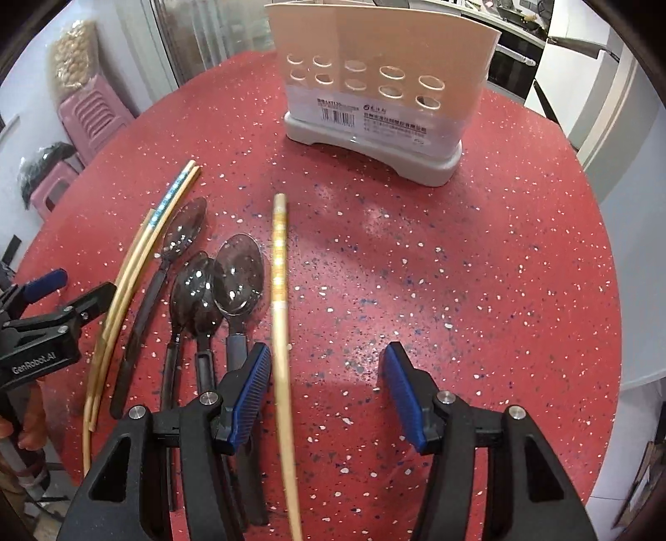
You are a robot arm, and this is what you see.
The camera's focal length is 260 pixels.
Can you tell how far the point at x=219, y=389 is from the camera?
approximately 8.0 centimetres
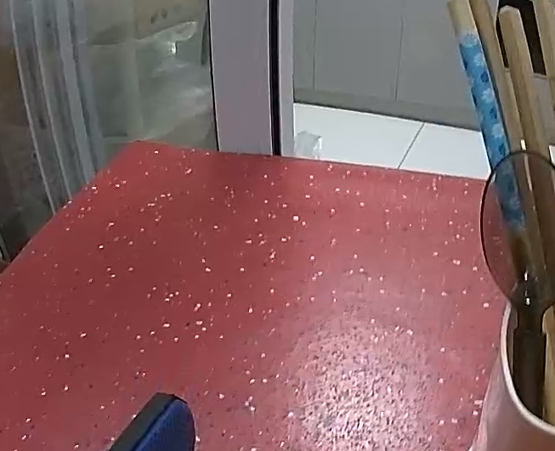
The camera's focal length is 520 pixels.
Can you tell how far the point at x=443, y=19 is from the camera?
approximately 169.2 centimetres
